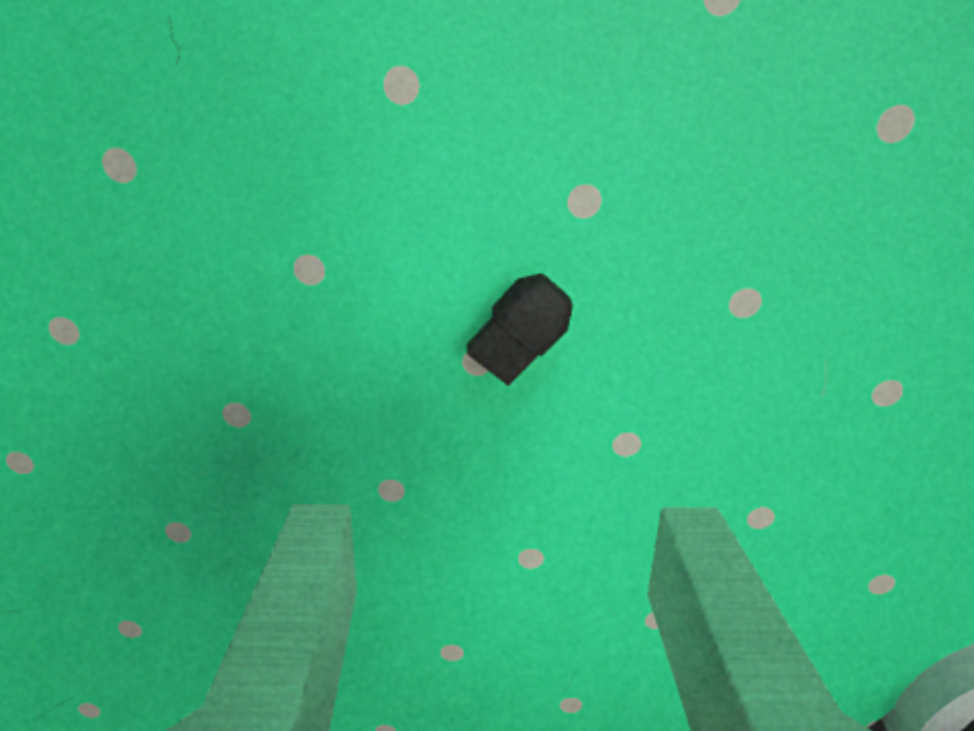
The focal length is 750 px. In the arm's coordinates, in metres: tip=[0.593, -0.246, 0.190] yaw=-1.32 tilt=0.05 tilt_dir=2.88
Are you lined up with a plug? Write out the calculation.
Plug: at (521, 327)
Spot straight below the gripper: (498, 315)
Error right in the image: about 0.007 m
Error up in the image: about -0.003 m
Image right, in the arm's axes = (cos(yaw), sin(yaw)) = (cos(-1.32), sin(-1.32)) = (0.248, -0.969)
Image up, in the arm's axes = (-sin(yaw), cos(yaw)) = (0.969, 0.248)
Move = error right * image right + error up * image up = 0.007 * (0.248, -0.969) + (-0.003) * (0.969, 0.248) = (-0.001, -0.008) m
Target = tip + move = (0.593, -0.246) + (-0.001, -0.008) = (0.592, -0.254) m
Distance to move = sqrt((-0.001)^2 + (-0.008)^2) = 0.008 m
Lined up (within 0.02 m)? 0.008 < 0.02, so yes
